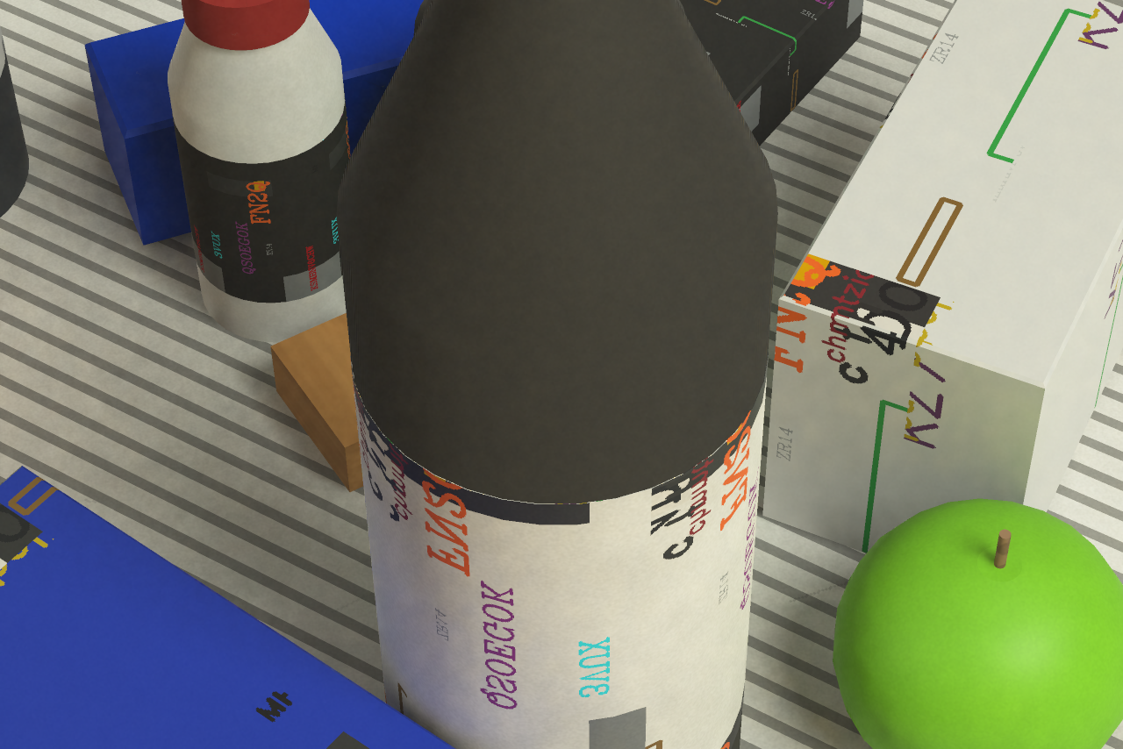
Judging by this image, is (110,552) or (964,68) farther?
(964,68)

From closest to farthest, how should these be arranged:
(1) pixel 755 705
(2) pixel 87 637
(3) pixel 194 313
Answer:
(2) pixel 87 637 → (1) pixel 755 705 → (3) pixel 194 313

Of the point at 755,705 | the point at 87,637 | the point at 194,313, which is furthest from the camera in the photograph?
the point at 194,313

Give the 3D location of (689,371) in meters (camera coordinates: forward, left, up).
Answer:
(0.445, -0.021, 0.001)

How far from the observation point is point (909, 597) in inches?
22.19

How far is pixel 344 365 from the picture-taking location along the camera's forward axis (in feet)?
2.169

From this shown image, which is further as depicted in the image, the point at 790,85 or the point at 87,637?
the point at 790,85

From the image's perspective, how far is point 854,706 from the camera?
1.894 ft

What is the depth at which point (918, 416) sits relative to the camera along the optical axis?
1.962 feet

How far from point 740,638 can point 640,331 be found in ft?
0.379

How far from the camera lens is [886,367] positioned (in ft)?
1.940

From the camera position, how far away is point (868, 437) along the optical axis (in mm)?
611

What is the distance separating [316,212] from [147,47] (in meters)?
0.079

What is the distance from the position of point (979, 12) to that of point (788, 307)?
0.110m

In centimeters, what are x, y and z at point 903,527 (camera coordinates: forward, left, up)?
(58.2, -7.5, -3.3)

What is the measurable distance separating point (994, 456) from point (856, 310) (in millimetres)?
46

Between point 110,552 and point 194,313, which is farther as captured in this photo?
point 194,313

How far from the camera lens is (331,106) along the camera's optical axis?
0.644 metres

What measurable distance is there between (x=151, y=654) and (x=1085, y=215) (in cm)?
23.3

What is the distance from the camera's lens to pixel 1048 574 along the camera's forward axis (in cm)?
56.2

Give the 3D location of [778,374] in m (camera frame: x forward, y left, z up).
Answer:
(0.610, -0.050, 0.000)

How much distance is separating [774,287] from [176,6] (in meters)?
0.204

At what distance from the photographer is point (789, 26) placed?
0.728m
